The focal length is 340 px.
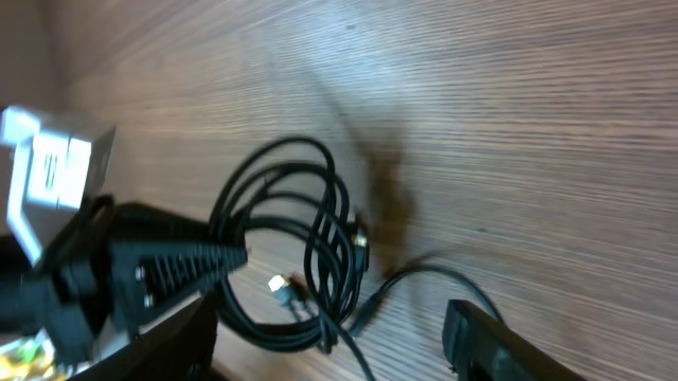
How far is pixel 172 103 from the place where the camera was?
0.428 m

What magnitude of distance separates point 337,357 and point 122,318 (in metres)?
0.203

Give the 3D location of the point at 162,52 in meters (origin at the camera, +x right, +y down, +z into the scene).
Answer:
(-0.211, -0.168, 0.417)

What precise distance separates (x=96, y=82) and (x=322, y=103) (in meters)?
0.503

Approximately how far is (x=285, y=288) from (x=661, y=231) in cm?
29.0

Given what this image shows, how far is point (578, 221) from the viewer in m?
0.183

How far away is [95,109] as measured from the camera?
599 millimetres

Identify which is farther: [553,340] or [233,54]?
[233,54]

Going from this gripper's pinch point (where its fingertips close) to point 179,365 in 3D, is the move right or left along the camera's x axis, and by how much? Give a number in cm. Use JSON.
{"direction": "left", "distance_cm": 3.4}

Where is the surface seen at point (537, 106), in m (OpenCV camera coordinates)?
(0.109, -0.045, 0.184)

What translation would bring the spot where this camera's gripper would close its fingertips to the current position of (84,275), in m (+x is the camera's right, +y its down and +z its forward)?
(-0.127, 0.009, 0.078)

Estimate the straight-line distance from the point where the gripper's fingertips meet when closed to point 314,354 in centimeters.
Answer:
29.4

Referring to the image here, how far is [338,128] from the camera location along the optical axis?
0.892ft

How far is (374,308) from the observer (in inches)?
11.34

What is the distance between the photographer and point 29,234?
17.2cm

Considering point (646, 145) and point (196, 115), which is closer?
point (646, 145)

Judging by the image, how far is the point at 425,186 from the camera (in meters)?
0.235

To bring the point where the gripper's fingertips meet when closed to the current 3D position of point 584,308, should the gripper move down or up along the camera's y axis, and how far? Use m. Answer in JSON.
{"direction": "down", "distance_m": 0.032}

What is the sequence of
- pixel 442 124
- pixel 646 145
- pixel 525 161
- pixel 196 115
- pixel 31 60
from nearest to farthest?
pixel 646 145, pixel 525 161, pixel 442 124, pixel 196 115, pixel 31 60

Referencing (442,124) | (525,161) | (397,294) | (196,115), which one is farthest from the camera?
(196,115)

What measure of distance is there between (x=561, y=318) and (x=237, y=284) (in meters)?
0.338

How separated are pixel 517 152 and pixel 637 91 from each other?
0.057m

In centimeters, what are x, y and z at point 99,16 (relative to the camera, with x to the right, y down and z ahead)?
(-35.6, -26.2, 51.2)

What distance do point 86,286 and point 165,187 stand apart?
0.338 m

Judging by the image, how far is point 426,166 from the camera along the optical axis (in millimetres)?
232

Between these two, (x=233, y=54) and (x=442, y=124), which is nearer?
(x=442, y=124)

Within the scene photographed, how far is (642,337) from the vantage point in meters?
0.176
